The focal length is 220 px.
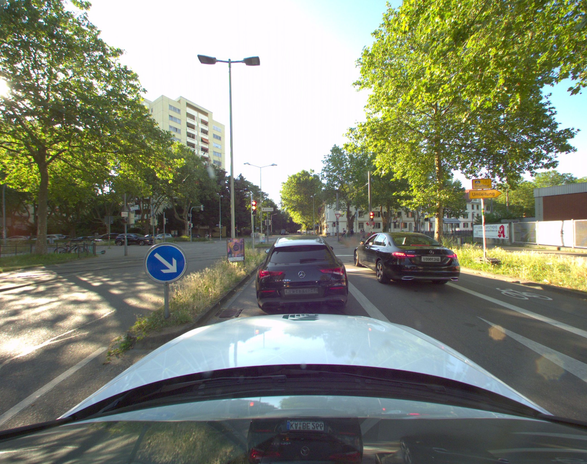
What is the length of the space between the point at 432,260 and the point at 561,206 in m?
24.4

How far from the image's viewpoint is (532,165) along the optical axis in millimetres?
14429

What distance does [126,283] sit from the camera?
7206 millimetres

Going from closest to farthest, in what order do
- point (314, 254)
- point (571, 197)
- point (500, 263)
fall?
point (314, 254) → point (500, 263) → point (571, 197)

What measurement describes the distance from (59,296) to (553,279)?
43.0ft

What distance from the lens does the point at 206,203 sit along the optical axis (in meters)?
53.6

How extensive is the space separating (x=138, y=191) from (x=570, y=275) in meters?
24.9

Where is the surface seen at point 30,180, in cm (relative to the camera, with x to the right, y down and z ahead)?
(-1987, -367, 1634)

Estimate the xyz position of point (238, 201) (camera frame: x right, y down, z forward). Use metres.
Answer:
(-15.32, -7.56, 56.80)

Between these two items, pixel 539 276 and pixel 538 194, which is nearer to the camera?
pixel 539 276

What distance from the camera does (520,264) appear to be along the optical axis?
8.10m

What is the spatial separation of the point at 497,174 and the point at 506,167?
1529 mm

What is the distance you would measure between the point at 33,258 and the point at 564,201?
3954 centimetres

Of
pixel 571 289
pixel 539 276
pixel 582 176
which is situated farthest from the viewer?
pixel 582 176

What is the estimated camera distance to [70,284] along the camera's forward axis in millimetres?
7191

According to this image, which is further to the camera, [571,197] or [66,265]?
[571,197]

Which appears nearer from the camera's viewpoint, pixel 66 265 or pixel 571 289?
pixel 571 289

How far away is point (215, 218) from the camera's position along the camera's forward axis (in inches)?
2170

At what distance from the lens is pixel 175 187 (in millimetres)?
42986

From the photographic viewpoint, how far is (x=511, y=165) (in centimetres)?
1399

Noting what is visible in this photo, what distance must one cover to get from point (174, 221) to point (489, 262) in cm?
5774

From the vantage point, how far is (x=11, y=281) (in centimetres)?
787

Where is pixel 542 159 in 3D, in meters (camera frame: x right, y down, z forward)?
(14.96, -4.30, 13.41)
